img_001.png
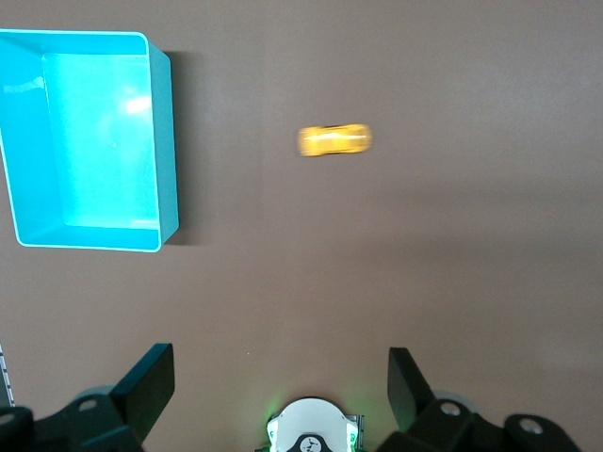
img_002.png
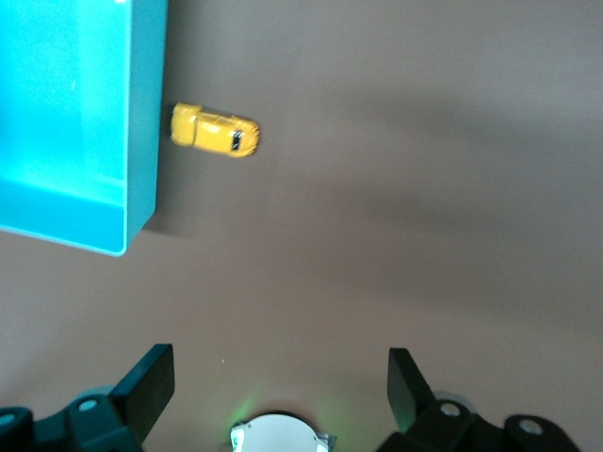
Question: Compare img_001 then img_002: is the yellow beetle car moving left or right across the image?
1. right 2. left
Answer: 2. left

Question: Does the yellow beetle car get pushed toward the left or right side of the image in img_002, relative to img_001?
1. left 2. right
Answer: 1. left

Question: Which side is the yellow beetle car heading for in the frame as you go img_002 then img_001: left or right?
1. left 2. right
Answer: 2. right

